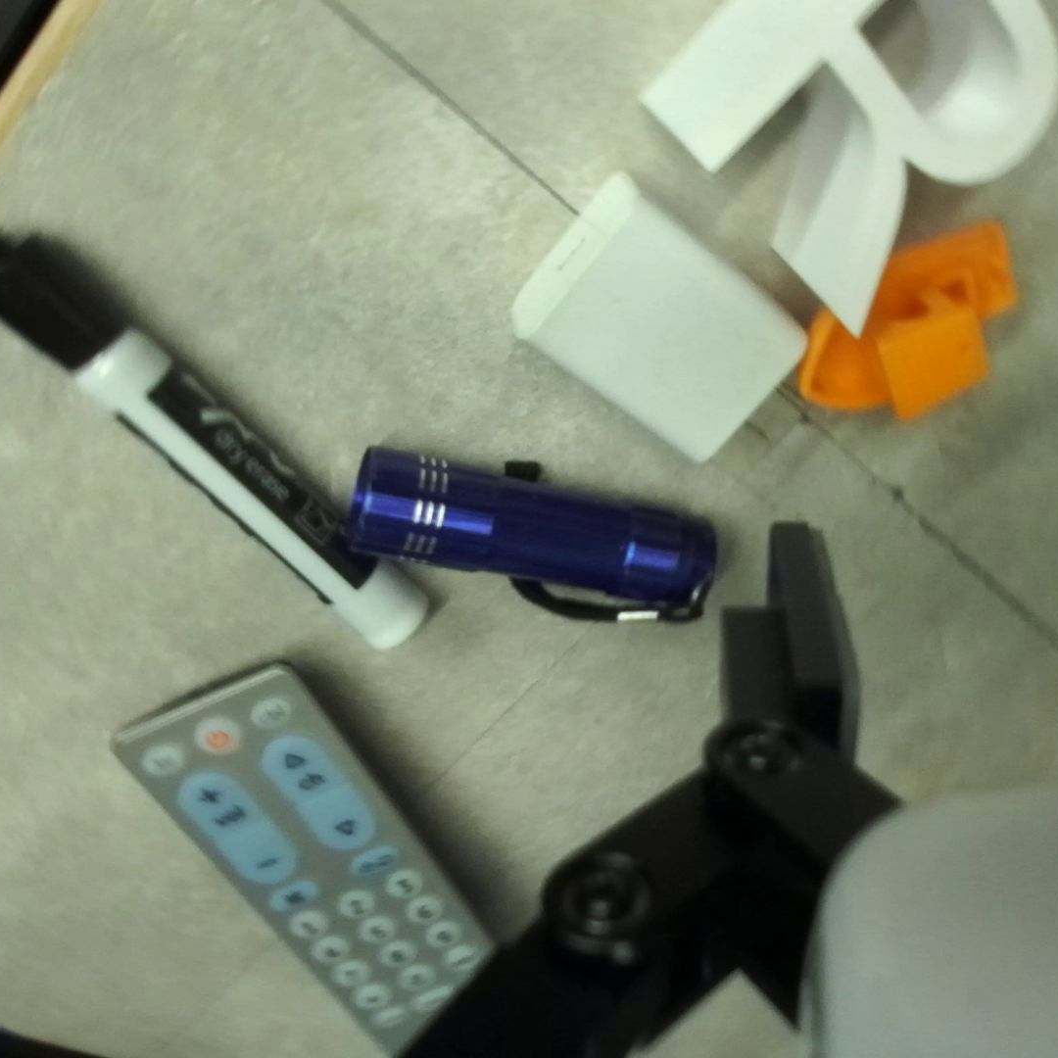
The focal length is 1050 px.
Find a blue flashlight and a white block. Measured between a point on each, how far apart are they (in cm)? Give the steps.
Blue flashlight: pixel (534, 530), depth ~ 24.3 cm
White block: pixel (659, 318), depth ~ 22.1 cm
Offset across the image ~ 5.3 cm
Depth offset = 24.3 - 22.1 = 2.2 cm
Distance = sqrt(offset across the image**2 + depth offset**2) = sqrt(5.3**2 + 2.2**2) = 5.7 cm
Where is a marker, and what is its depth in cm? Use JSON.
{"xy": [218, 460], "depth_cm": 22.3}
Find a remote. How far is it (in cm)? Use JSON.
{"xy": [327, 841], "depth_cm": 28.0}
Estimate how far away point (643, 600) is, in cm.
26.0
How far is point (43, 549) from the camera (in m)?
0.24
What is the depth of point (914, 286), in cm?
23.9
